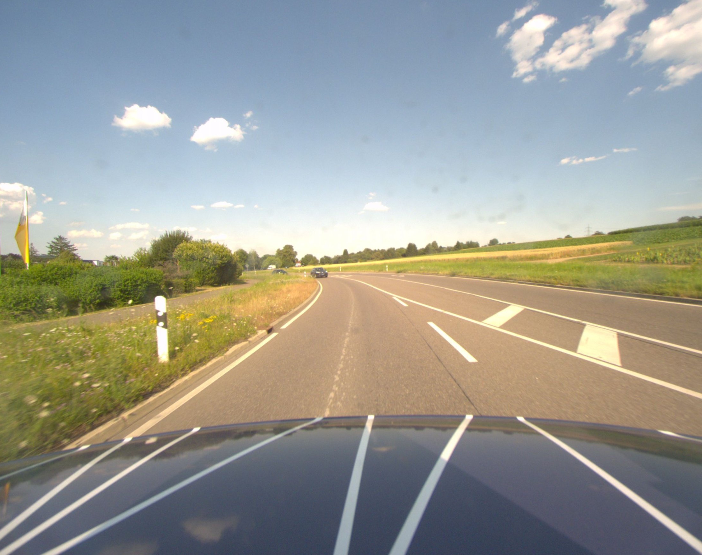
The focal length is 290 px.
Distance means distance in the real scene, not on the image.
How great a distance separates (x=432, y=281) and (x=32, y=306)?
20.4 m

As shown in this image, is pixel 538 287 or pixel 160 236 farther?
pixel 160 236

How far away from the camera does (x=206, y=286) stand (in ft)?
85.3

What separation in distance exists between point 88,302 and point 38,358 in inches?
388

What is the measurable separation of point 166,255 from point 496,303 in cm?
5804

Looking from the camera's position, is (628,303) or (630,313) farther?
(628,303)

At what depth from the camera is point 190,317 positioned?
8.98 m

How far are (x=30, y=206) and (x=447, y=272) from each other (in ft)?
124

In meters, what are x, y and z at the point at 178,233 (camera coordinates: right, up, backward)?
(-30.19, 7.81, -53.76)

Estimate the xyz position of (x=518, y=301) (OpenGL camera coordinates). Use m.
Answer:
(6.24, -0.89, -10.31)

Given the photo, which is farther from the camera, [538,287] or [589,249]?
[589,249]

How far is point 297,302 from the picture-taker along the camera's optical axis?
1242cm

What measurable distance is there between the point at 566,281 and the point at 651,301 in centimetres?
444

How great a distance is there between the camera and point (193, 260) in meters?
25.0

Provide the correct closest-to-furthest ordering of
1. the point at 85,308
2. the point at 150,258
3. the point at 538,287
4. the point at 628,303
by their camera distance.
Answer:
the point at 628,303 < the point at 85,308 < the point at 538,287 < the point at 150,258

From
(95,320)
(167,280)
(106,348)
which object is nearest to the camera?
(106,348)

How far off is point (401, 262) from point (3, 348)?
5604cm

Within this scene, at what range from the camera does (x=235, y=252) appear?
28952 millimetres

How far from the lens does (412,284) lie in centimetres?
2108

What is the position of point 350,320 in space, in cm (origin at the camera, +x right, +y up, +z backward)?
(3, -130, -892)

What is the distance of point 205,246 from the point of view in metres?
25.3

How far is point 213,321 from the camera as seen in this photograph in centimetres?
767

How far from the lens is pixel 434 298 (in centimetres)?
1266
